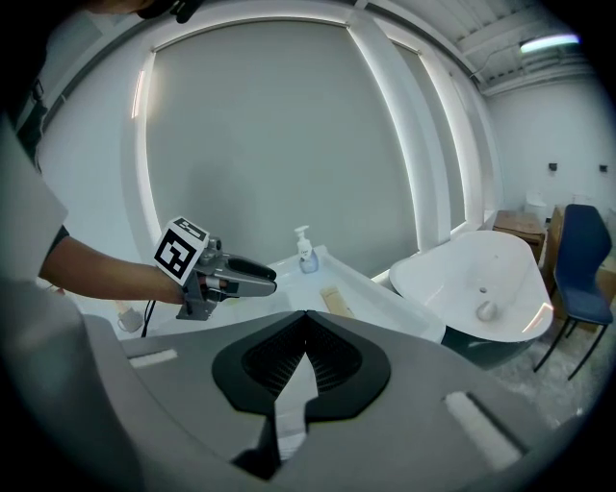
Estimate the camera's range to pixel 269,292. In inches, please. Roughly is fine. 9 in
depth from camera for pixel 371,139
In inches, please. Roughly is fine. 30 in
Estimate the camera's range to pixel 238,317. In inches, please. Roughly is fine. 15 in
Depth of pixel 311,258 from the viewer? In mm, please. 513 mm
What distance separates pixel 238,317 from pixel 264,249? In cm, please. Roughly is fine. 36 cm
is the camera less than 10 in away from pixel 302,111 nope
